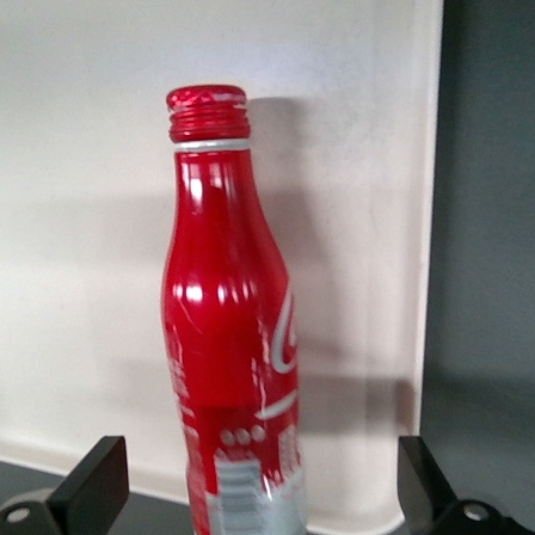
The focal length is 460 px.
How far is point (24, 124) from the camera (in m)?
0.229
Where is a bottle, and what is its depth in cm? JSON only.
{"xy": [227, 357], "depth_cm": 16.3}
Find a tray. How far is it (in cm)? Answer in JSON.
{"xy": [42, 239], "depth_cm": 24.4}
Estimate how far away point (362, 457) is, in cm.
22.2
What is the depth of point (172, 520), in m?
0.273
